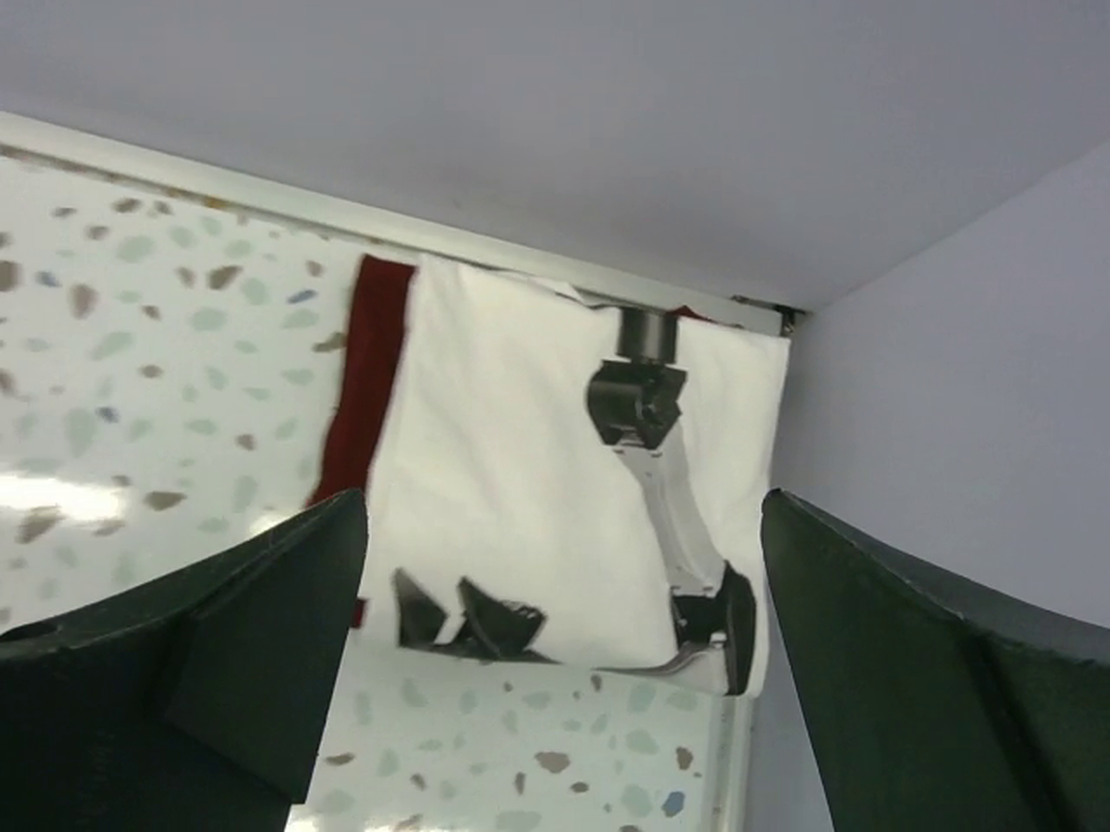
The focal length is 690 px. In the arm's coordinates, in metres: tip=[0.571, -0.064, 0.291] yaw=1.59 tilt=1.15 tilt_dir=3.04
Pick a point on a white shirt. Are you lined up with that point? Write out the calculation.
White shirt: pixel (503, 434)
Spot straight below the gripper: (459, 565)
Error right in the picture ~ 0.022 m
Error up in the picture ~ 0.072 m
Picture right, in the arm's axes = (cos(yaw), sin(yaw)) = (cos(1.59), sin(1.59)) = (-0.019, 1.000)
Picture up, in the arm's axes = (-sin(yaw), cos(yaw)) = (-1.000, -0.019)
Move = error right * picture right + error up * picture up = 0.022 * (-0.019, 1.000) + 0.072 * (-1.000, -0.019) = (-0.072, 0.021) m
New position = tip + move = (0.571, -0.064) + (-0.072, 0.021) = (0.499, -0.043) m
Length of the move = sqrt((-0.072)**2 + 0.021**2) = 0.075 m
Lined up (within 0.02 m)? 0.075 >= 0.02, so no
